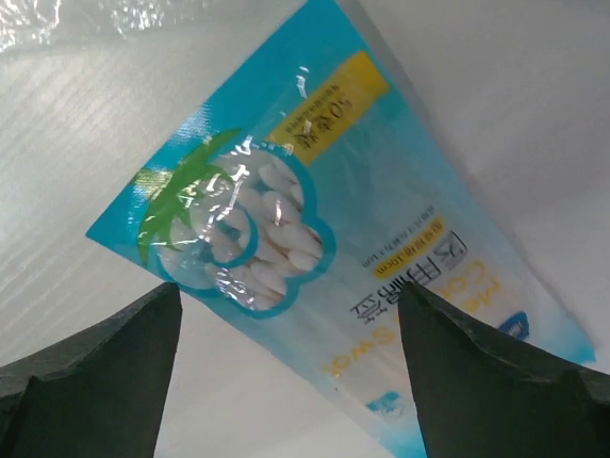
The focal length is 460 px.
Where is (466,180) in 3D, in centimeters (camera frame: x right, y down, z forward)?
(5.0, -1.5, 14.2)

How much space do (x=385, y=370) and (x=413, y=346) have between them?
45 millimetres

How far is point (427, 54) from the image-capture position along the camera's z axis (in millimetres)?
123

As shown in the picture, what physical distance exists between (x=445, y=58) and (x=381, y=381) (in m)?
0.12

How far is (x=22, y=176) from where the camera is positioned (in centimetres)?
13.4

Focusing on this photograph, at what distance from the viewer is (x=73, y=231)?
144 millimetres

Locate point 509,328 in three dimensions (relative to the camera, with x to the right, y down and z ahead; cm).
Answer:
(7.5, 3.7, 16.8)

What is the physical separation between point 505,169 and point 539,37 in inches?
1.47

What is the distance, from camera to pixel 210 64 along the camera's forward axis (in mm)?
120

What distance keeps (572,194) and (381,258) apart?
0.211 feet

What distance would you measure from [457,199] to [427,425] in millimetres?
66

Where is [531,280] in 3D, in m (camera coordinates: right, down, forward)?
(0.080, 0.018, 0.162)

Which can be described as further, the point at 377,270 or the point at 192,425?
the point at 192,425

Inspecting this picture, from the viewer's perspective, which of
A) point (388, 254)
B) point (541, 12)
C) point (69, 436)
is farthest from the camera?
point (388, 254)

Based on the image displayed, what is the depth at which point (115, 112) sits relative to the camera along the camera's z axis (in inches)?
4.93

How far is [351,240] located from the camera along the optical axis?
0.461 feet

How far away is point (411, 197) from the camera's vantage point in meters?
0.14

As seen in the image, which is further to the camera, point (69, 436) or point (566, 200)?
point (566, 200)

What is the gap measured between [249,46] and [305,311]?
84 millimetres

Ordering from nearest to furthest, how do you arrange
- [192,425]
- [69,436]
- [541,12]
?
[69,436] < [541,12] < [192,425]

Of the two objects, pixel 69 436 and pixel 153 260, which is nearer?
pixel 69 436

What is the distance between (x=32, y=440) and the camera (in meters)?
0.06

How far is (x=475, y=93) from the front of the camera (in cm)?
12.9
